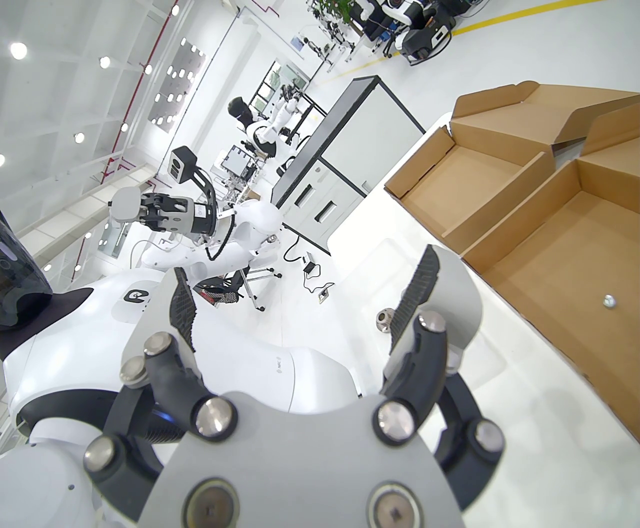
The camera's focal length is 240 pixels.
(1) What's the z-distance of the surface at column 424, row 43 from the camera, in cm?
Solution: 242.0 cm
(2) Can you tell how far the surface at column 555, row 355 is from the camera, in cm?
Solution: 28.3 cm
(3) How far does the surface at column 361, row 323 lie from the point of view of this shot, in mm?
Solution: 599 mm
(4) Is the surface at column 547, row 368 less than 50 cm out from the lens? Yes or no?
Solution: yes
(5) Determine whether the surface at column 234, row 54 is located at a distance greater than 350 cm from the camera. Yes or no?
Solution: yes
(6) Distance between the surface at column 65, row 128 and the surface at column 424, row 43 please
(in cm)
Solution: 597.7 cm
